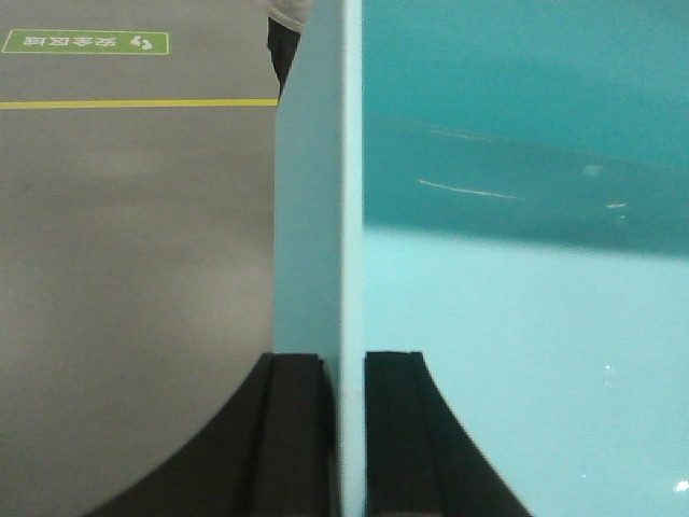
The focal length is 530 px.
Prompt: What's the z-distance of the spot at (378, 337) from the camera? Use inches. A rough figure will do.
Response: approximately 9 in

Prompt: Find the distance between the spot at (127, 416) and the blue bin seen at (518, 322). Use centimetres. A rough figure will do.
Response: approximately 124 cm

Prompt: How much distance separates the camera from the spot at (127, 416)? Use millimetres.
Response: approximately 1264 mm

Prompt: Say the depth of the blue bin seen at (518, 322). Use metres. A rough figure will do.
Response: approximately 0.24 m

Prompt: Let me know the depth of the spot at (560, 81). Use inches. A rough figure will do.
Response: approximately 10 in

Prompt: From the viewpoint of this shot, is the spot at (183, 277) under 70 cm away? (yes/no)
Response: no

